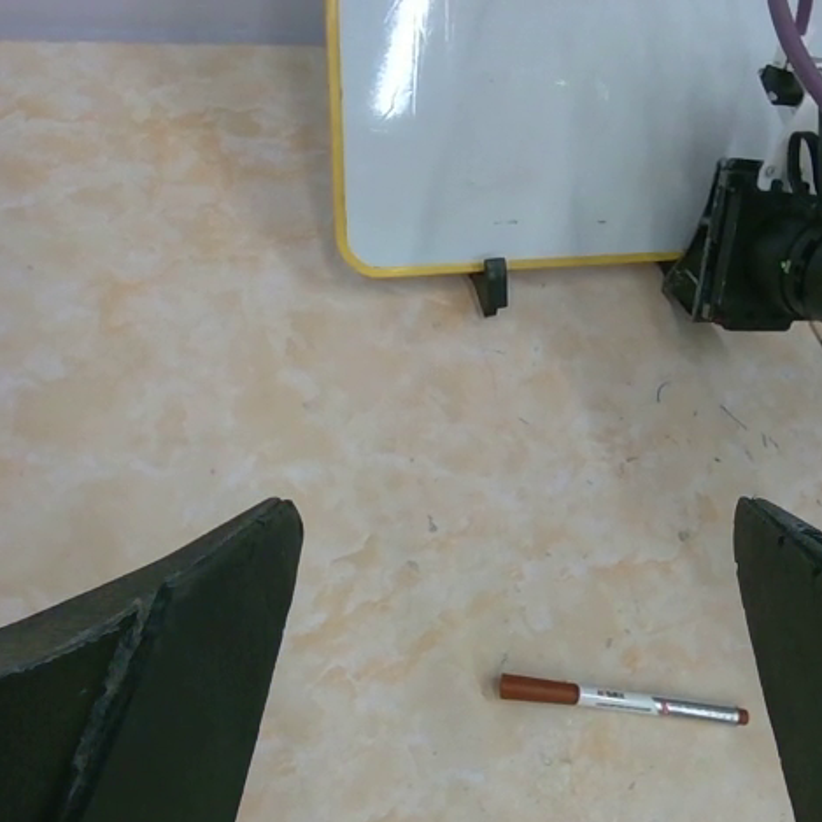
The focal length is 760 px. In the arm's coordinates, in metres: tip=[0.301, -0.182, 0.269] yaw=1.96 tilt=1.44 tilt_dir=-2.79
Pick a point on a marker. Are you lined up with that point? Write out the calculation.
Marker: pixel (519, 687)
Going straight down, the gripper lands at: (371, 738)
Gap right in the image ≈ 0.070 m
Gap up in the image ≈ 0.025 m
Image right, in the arm's axes = (cos(yaw), sin(yaw)) = (cos(1.96), sin(1.96)) = (-0.379, 0.925)
Image up, in the arm's axes = (-sin(yaw), cos(yaw)) = (-0.925, -0.379)
Move = gap right × image right + gap up × image up = 0.070 × (-0.379, 0.925) + 0.025 × (-0.925, -0.379) = (-0.050, 0.055) m
Goal = tip + move = (0.301, -0.182) + (-0.050, 0.055) = (0.251, -0.127) m
Length of the move = √((-0.050)² + 0.055²) = 0.074 m
Lined up (within 0.02 m)? 0.074 ≥ 0.02, so no
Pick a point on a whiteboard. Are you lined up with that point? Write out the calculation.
Whiteboard: pixel (540, 118)
Going straight down, the gripper lands at: (371, 738)
Gap right in the image ≈ 0.054 m
Gap up in the image ≈ 0.335 m
Image right, in the arm's axes = (cos(yaw), sin(yaw)) = (cos(1.96), sin(1.96)) = (-0.379, 0.925)
Image up, in the arm's axes = (-sin(yaw), cos(yaw)) = (-0.925, -0.379)
Move = gap right × image right + gap up × image up = 0.054 × (-0.379, 0.925) + 0.335 × (-0.925, -0.379) = (-0.330, -0.077) m
Goal = tip + move = (0.301, -0.182) + (-0.330, -0.077) = (-0.029, -0.259) m
Length of the move = √((-0.330)² + (-0.077)²) = 0.339 m
Lined up (within 0.02 m)? 0.339 ≥ 0.02, so no
